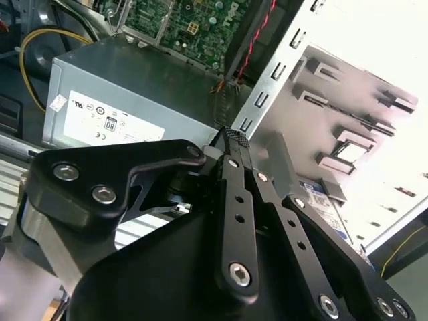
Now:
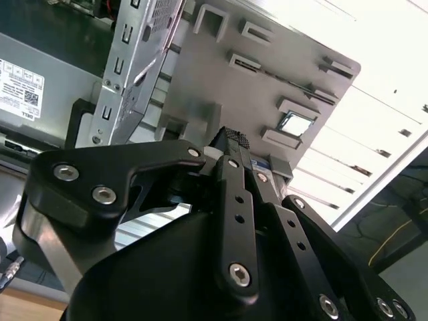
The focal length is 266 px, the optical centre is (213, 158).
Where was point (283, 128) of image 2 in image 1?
[339, 155]
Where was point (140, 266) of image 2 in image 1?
on the gripper
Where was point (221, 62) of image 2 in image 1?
[289, 97]
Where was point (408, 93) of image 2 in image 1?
out of view
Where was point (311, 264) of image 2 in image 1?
on the gripper
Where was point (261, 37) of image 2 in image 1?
[332, 76]
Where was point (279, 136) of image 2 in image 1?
[334, 162]
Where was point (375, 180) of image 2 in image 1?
[420, 201]
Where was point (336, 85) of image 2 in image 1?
[394, 117]
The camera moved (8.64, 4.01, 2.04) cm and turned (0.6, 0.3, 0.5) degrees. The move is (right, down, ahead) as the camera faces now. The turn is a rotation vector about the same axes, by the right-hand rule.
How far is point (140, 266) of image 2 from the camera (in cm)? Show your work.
Match in image 1: it moves with the camera, so can't triangulate
Depth by eye: about 6.4 cm
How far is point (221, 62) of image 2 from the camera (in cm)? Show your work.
Match in image 1: (289, 97)
Lens distortion: small
With the camera's turn undone = (289, 97) rotated by (-0.6, -0.3, -0.5) degrees = (287, 99)
Disparity in x = 287 - 221 = 66 px
Pixels from centre = 287 - 213 = 74 px
Depth = (focal length * move right - pixels from centre * move ahead) / disparity = (266 * 8.64 - 74 * 2.04) / 66 = (2298.24 - 150.96) / 66 = 2147.28 / 66 = 32.5 cm
